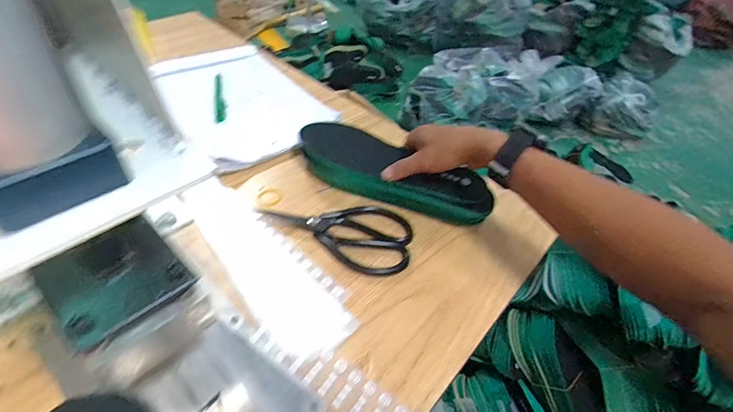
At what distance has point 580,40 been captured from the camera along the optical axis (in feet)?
7.754

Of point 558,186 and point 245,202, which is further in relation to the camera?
point 245,202

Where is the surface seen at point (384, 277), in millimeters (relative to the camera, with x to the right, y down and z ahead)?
(20, 80, 429)

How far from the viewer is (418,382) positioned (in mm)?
351

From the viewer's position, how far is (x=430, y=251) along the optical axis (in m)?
0.460

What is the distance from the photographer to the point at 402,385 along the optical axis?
1.141ft

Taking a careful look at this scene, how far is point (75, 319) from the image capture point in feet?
0.747

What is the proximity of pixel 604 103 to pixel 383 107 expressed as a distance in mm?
1149

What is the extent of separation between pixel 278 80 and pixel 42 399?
549 mm

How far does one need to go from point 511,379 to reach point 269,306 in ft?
2.350

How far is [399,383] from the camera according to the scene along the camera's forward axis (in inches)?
13.72

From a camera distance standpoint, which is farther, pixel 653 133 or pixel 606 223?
pixel 653 133

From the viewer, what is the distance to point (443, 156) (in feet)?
1.437

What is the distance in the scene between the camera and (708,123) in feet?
6.567

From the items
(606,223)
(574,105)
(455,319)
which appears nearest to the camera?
(606,223)

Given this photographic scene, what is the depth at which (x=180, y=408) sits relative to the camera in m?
0.311

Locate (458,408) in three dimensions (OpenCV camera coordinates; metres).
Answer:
(0.216, 0.478, 0.909)

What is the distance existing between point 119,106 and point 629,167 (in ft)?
8.063

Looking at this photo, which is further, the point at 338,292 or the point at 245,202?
the point at 245,202

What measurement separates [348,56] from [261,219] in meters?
2.427

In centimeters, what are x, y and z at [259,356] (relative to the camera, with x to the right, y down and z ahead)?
(-9.6, 13.7, 34.9)

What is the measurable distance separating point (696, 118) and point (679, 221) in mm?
2234

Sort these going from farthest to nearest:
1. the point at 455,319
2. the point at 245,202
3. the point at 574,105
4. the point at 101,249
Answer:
the point at 574,105
the point at 245,202
the point at 455,319
the point at 101,249
